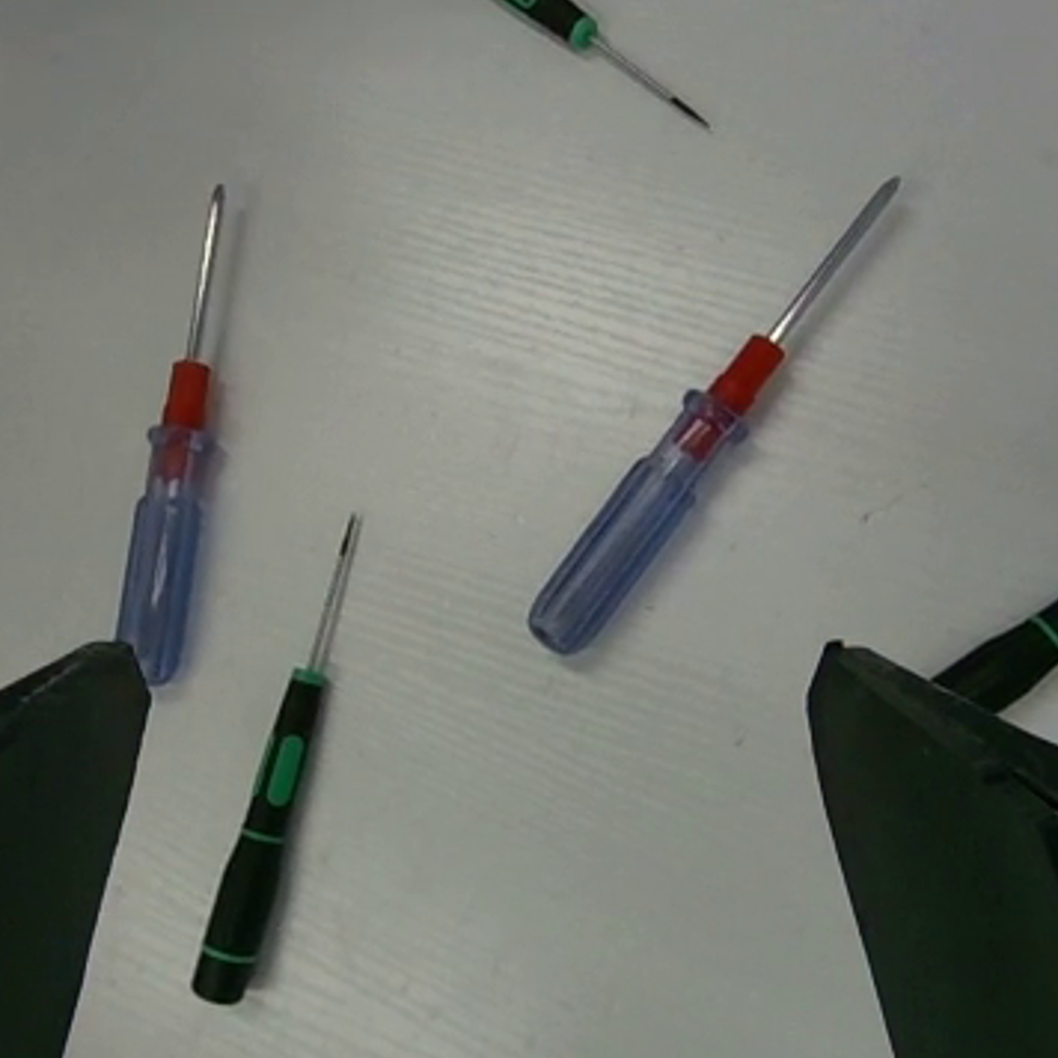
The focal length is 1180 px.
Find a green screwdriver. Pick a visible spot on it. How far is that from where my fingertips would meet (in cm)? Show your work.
Where the fingertips would meet: at (468, 670), depth ≈ 14.9 cm
Green screwdriver: at (251, 884), depth ≈ 33.9 cm
Forward = object depth − fingertip depth = 33.9 − 14.9 = 19.0 cm
Right of the fingertips ≈ -6.3 cm
Down from the fingertips ≈ 8.9 cm
Total distance = √(forward² + right² + down²) = √(19.0² + (-6.3)² + 8.9²) = 21.9 cm
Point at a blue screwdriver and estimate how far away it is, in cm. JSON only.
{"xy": [164, 539], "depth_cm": 36.4}
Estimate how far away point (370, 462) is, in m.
0.36
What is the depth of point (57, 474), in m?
0.40
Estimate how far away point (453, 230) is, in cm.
36.5
